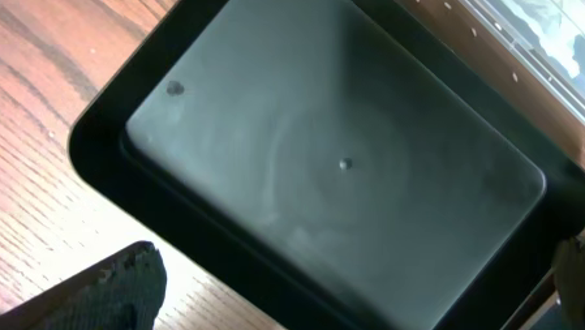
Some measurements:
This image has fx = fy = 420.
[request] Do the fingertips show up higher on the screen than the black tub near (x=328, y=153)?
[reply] No.
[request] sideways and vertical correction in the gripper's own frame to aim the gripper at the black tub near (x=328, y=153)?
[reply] 1.7 centimeters to the left and 7.3 centimeters down.
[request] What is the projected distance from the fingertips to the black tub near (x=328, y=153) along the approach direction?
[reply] 16.7 centimeters.
